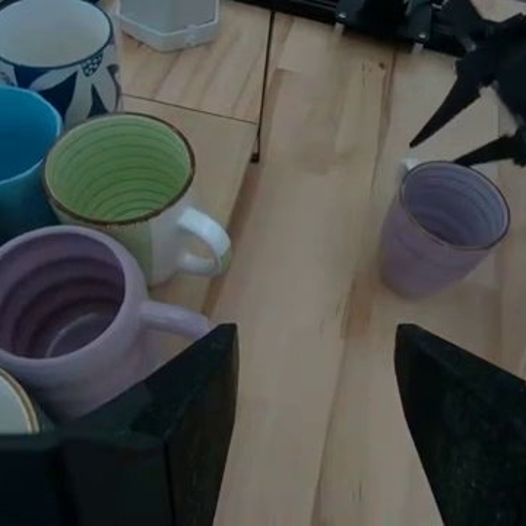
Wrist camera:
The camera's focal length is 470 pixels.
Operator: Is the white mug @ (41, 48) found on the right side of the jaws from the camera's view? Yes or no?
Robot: no
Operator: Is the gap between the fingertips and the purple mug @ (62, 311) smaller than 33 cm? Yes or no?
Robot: yes
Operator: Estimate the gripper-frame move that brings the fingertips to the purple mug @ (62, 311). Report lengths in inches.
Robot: left 5.7 in, down 2.7 in and forward 6.5 in
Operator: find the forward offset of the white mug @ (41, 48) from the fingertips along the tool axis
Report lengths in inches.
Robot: 10.1 in
